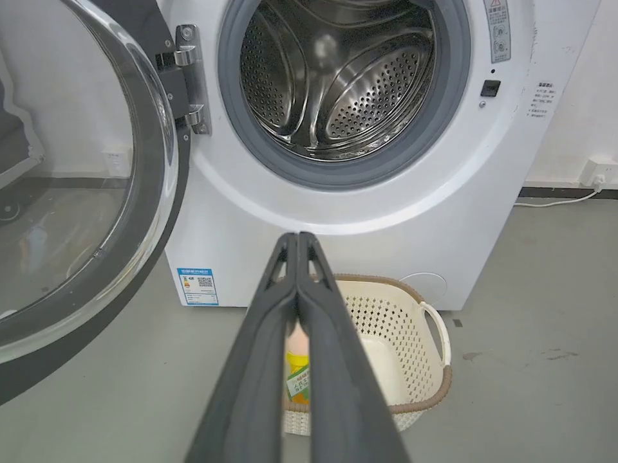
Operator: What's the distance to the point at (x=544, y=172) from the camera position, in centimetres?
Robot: 107.1 cm
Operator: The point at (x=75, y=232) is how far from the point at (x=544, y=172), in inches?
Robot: 51.9 in
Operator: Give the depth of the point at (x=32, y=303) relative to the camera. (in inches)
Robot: 11.3 in
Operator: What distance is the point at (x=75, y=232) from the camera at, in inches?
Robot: 12.3 in
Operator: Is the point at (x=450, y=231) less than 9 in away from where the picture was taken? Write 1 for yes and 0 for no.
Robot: 0
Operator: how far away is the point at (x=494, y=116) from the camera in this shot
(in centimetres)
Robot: 44.7 cm
